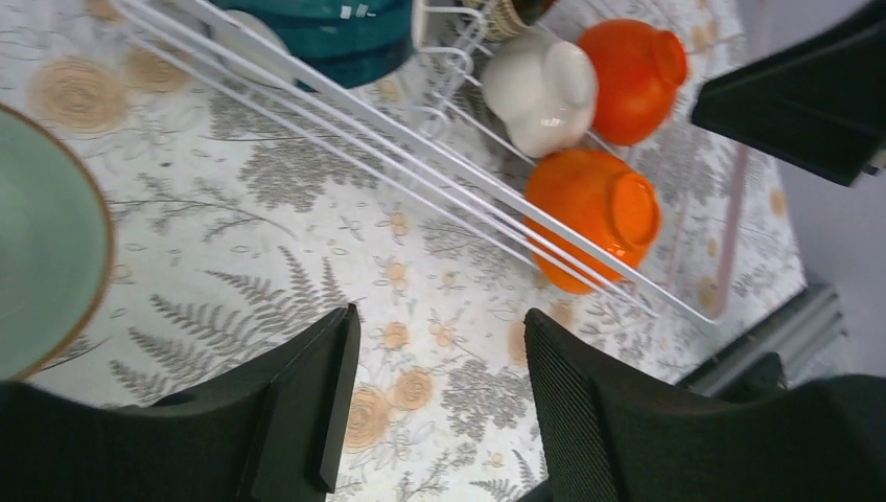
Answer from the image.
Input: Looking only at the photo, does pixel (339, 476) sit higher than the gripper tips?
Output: No.
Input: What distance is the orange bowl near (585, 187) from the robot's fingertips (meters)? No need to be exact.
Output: My estimate: 0.20 meters.
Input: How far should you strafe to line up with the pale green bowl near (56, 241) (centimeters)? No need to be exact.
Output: Something like 19 centimeters left.
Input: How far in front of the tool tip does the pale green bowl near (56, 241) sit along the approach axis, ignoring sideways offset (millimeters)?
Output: 66 millimeters ahead.
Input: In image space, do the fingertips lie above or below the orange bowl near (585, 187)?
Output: The fingertips appear below the orange bowl near (585, 187) in the image.
